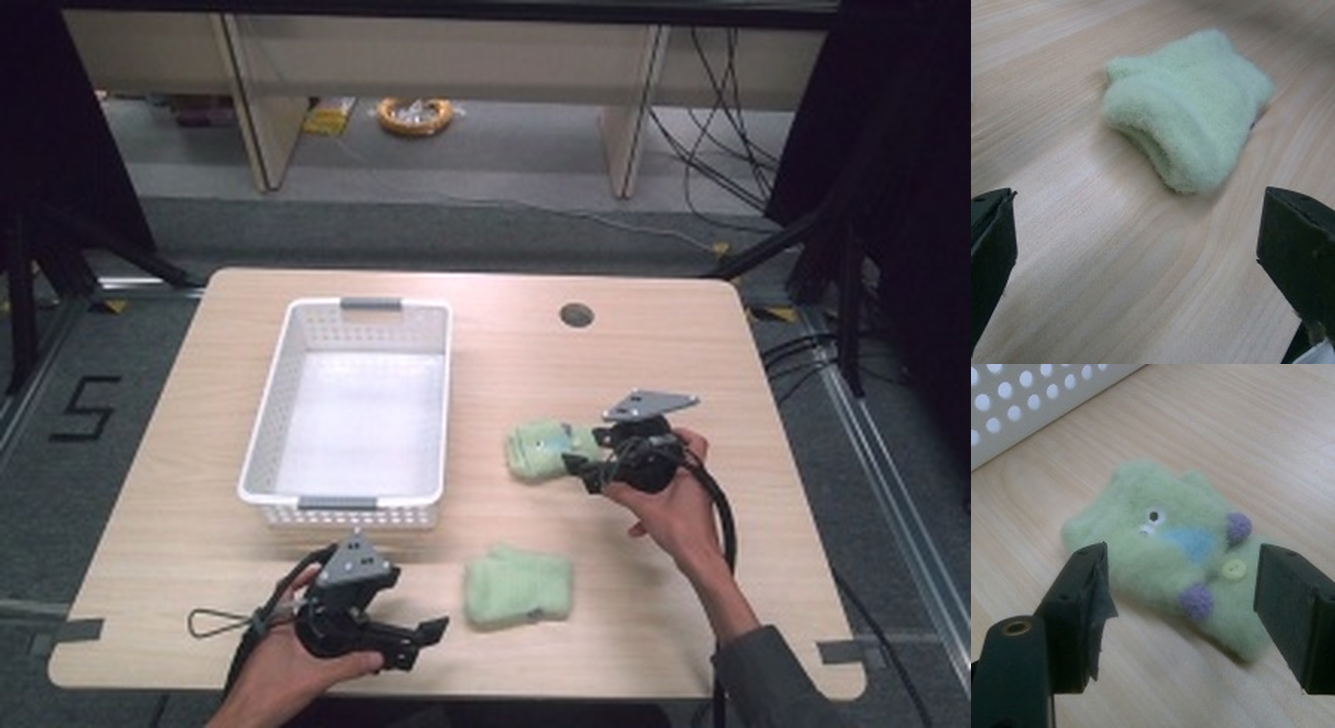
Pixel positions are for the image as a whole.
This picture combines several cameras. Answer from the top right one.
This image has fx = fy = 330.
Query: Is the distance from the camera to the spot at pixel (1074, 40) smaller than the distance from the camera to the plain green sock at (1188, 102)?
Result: No
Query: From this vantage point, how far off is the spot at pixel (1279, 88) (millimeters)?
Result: About 238 millimeters
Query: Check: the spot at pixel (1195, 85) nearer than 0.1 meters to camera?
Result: No
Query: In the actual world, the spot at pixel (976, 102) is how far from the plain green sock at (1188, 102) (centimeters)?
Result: About 10 centimeters
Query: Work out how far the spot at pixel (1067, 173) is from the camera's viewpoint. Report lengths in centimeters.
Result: About 15 centimeters
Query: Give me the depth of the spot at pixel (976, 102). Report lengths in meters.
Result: About 0.15 meters
